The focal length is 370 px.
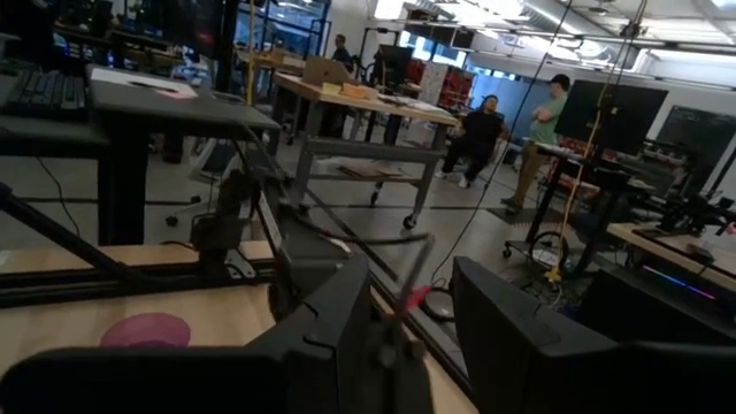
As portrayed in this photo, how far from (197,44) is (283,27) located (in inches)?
177.03

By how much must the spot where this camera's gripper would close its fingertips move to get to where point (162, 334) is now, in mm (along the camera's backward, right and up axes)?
(-496, -349, -185)

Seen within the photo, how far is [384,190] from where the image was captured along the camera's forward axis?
404.0cm

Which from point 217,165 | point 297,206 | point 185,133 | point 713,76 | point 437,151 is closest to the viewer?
point 297,206

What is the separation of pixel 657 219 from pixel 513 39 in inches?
144.79

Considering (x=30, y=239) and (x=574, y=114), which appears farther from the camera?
(x=574, y=114)

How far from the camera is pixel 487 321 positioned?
0.076 m

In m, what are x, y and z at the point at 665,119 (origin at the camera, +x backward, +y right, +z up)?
(-4.940, 3.912, 1.191)

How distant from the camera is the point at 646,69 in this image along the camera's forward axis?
208.42 inches

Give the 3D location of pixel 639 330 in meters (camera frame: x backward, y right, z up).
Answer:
(-1.805, 1.306, -0.593)

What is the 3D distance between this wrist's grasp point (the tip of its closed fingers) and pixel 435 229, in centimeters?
339.6

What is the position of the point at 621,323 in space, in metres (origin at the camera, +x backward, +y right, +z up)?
(-1.867, 1.258, -0.578)

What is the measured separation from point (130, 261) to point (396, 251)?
2226 mm

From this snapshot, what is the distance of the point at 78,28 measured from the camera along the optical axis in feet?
10.174

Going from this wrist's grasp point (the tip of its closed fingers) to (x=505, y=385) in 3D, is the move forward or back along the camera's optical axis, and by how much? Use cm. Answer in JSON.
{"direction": "back", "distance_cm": 4.0}

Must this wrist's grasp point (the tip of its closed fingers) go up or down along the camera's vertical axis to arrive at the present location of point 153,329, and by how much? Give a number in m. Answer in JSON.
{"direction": "down", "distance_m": 0.178}

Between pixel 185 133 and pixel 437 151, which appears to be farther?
pixel 437 151

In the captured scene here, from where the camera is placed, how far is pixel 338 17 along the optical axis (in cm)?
540.3

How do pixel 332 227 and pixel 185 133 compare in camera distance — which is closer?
pixel 185 133

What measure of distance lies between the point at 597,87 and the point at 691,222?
1051 mm

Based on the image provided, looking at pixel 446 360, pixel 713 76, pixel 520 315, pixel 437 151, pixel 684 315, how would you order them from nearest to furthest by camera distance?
pixel 520 315
pixel 446 360
pixel 684 315
pixel 437 151
pixel 713 76

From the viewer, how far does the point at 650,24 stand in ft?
16.964

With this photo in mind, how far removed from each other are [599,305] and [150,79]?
2258mm

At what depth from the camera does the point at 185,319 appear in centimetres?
67.8

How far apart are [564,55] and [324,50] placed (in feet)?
11.282

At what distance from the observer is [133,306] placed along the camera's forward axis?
676 millimetres

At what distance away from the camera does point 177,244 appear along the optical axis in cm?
88.5
